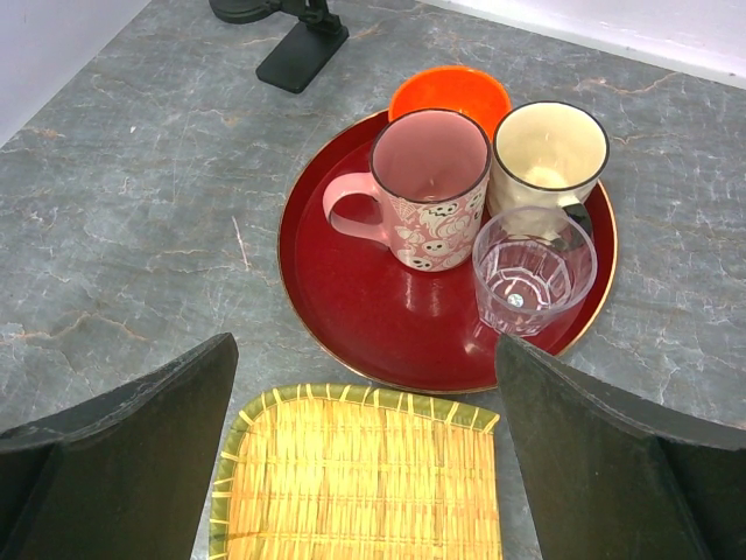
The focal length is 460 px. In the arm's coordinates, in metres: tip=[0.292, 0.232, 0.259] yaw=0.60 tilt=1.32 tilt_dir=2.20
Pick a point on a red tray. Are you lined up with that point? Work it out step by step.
Red tray: pixel (405, 327)
Spot straight below the gripper: (407, 435)
Offset right in the picture ≈ 0.001 m
Offset up in the picture ≈ 0.093 m
Picture right, in the arm's axes = (cos(yaw), sin(yaw)) = (cos(0.60), sin(0.60)) = (0.825, 0.565)
Picture up, in the arm's axes = (-sin(yaw), cos(yaw)) = (-0.565, 0.825)
Move = offset right · picture right + offset up · picture up = 0.001 · (0.825, 0.565) + 0.093 · (-0.565, 0.825) = (-0.052, 0.077) m
Goal = tip + move = (0.292, 0.232) + (-0.052, 0.077) = (0.240, 0.309) m
Length of the move = √((-0.052)² + 0.077²) = 0.093 m
Lined up (within 0.02 m)? 0.093 ≥ 0.02, so no
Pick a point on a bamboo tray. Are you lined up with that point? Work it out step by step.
Bamboo tray: pixel (335, 471)
Spot straight below the gripper: (407, 435)
Offset right in the picture ≈ -0.059 m
Offset up in the picture ≈ -0.024 m
Picture right, in the arm's axes = (cos(yaw), sin(yaw)) = (cos(0.60), sin(0.60)) = (0.825, 0.565)
Picture up, in the arm's axes = (-sin(yaw), cos(yaw)) = (-0.565, 0.825)
Move = offset right · picture right + offset up · picture up = -0.059 · (0.825, 0.565) + (-0.024) · (-0.565, 0.825) = (-0.035, -0.053) m
Goal = tip + move = (0.292, 0.232) + (-0.035, -0.053) = (0.257, 0.179) m
Length of the move = √((-0.035)² + (-0.053)²) = 0.064 m
Lined up (within 0.02 m)? 0.064 ≥ 0.02, so no
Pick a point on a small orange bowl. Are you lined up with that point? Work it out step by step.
Small orange bowl: pixel (464, 90)
Spot straight below the gripper: (407, 435)
Offset right in the picture ≈ 0.072 m
Offset up in the picture ≈ 0.314 m
Picture right, in the arm's axes = (cos(yaw), sin(yaw)) = (cos(0.60), sin(0.60)) = (0.825, 0.565)
Picture up, in the arm's axes = (-sin(yaw), cos(yaw)) = (-0.565, 0.825)
Move = offset right · picture right + offset up · picture up = 0.072 · (0.825, 0.565) + 0.314 · (-0.565, 0.825) = (-0.118, 0.300) m
Goal = tip + move = (0.292, 0.232) + (-0.118, 0.300) = (0.174, 0.532) m
Length of the move = √((-0.118)² + 0.300²) = 0.322 m
Lined up (within 0.02 m)? 0.322 ≥ 0.02, so no
